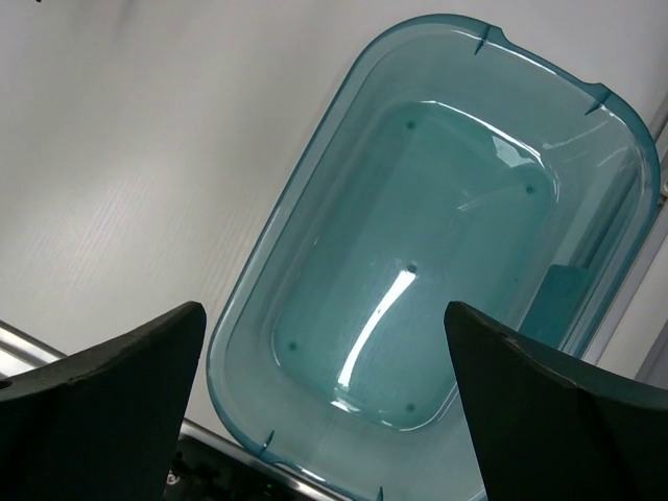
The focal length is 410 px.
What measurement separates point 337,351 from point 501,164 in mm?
231

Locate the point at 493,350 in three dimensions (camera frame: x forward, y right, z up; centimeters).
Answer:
(10.6, 4.1, -2.5)

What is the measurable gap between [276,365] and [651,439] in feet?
1.168

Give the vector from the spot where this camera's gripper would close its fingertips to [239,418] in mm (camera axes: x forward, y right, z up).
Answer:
(159, -68, -104)

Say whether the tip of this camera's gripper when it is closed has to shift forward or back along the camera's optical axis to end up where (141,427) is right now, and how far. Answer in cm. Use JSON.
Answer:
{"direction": "back", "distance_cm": 4.8}

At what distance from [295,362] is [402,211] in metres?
0.174

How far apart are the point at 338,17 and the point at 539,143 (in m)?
0.215

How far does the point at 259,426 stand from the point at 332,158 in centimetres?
21.8

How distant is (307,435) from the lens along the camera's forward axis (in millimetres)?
344

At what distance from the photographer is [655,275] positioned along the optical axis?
1.215ft

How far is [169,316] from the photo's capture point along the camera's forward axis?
0.406 ft

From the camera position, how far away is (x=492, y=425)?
107mm

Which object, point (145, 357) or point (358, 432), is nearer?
point (145, 357)

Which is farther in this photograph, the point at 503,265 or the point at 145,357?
the point at 503,265

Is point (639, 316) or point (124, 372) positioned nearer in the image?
point (124, 372)

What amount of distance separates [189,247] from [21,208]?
0.165m

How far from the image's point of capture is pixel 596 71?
0.375 metres

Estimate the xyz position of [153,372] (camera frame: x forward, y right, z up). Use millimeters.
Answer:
(108, -48, -31)

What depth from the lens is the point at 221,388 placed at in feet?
1.008

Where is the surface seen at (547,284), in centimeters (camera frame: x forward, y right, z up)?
(35.7, 18.7, -2.7)

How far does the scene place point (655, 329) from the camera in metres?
0.374

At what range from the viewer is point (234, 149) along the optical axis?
1.247 feet

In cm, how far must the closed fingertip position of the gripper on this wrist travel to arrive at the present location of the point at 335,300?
23.6

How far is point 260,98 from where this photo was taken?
378 mm

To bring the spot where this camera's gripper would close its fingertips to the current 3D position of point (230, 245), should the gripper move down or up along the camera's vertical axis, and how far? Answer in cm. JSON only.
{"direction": "up", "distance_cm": 2.8}
